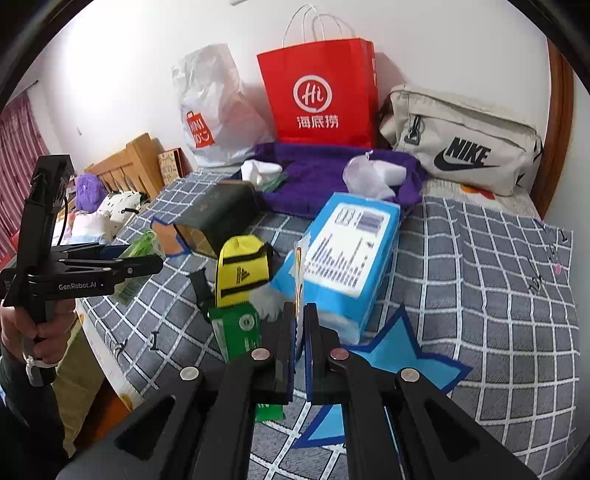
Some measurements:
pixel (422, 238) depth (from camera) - 280 mm
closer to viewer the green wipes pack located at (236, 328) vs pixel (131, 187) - the green wipes pack located at (236, 328)
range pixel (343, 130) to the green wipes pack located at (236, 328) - 420 mm
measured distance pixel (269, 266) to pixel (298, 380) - 131 mm
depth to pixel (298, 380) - 189 mm
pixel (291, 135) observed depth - 487 mm
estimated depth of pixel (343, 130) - 422 mm
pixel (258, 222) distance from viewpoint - 361 mm
